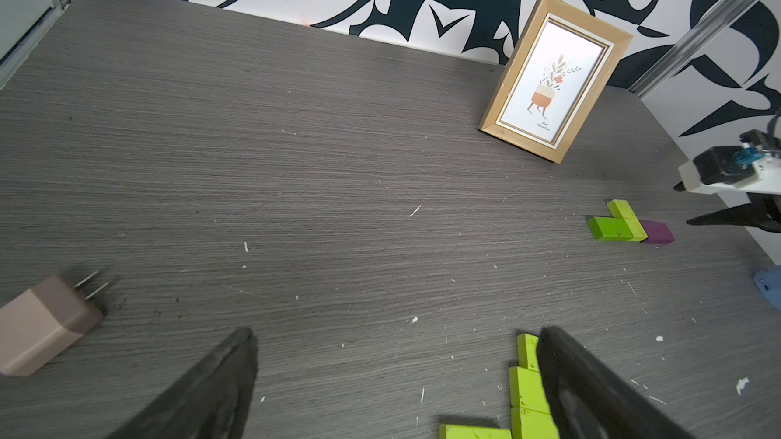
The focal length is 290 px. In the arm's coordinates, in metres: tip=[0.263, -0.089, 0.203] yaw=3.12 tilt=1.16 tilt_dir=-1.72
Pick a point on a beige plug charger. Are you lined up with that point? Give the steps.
Beige plug charger: at (59, 322)
Where the gripper would land if it went straight down: (327, 396)
Gap right in the picture ≈ -0.185 m
Gap up in the picture ≈ 0.033 m
Picture right, in the arm's axes = (cos(yaw), sin(yaw)) = (cos(3.12), sin(3.12)) = (-1.000, 0.022)
Picture up, in the arm's axes = (-sin(yaw), cos(yaw)) = (-0.022, -1.000)
Move = gap right × picture right + gap up × picture up = -0.185 × (-1.000, 0.022) + 0.033 × (-0.022, -1.000) = (0.184, -0.037) m
Goal = tip + move = (0.263, -0.089) + (0.184, -0.037) = (0.447, -0.126) m
Distance to move = √(0.184² + (-0.037)²) = 0.188 m
Lined up (within 0.02 m)? 0.188 ≥ 0.02, so no
